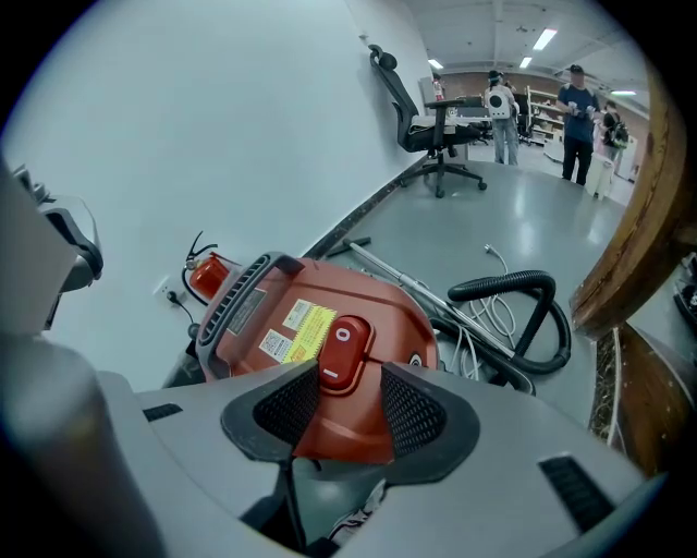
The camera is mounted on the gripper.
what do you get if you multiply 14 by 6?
14 times 6 is 84.
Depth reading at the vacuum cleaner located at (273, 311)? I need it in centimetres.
15.1
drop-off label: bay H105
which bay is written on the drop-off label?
the label says bay H105.
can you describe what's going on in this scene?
it's an indoor room with a grey floor and a white wall, with a big red machine and a black ribbed hose up close. a fire extinguisher stands by the wall and there's a black office chair further back. a few people are standing in the background near some shelves.
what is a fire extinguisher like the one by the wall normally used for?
it's used for putting out small fires.
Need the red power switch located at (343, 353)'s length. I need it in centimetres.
5.9
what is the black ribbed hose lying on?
the grey floor
